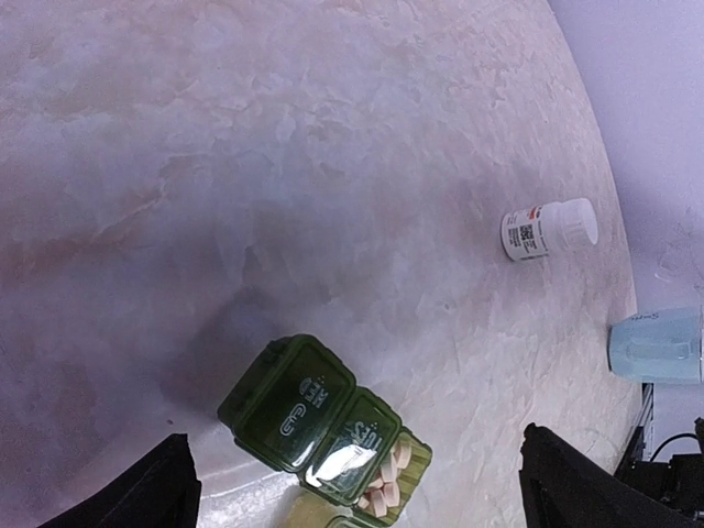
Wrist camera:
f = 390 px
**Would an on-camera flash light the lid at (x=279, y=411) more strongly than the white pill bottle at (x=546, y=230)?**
Yes.

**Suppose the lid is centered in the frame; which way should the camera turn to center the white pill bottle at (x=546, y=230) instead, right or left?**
Right.

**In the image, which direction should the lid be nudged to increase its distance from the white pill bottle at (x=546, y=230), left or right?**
Left.

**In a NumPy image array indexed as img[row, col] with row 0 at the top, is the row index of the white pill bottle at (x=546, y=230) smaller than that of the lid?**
Yes.

